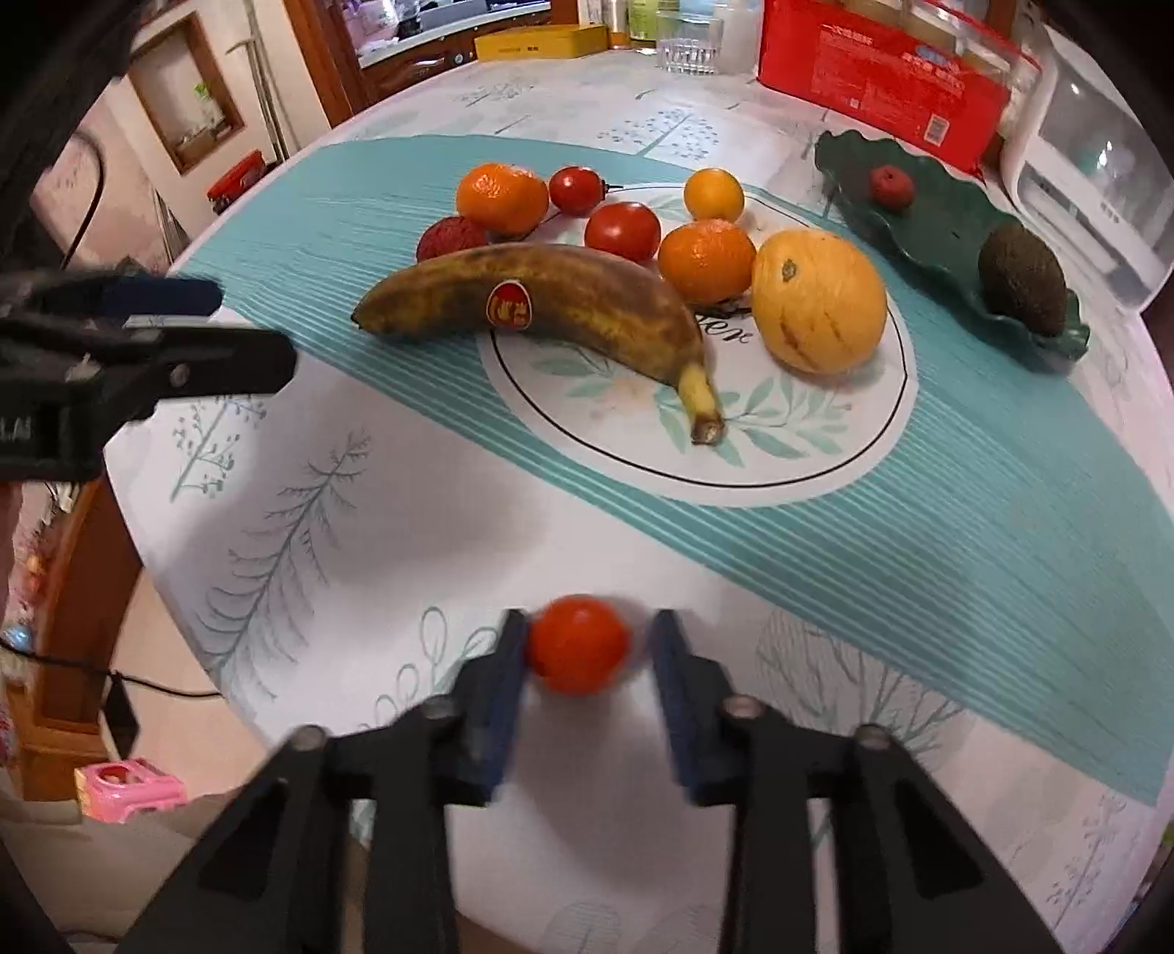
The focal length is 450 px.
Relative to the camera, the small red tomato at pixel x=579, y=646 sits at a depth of 0.103 meters.
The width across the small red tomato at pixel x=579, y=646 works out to 0.026 meters.
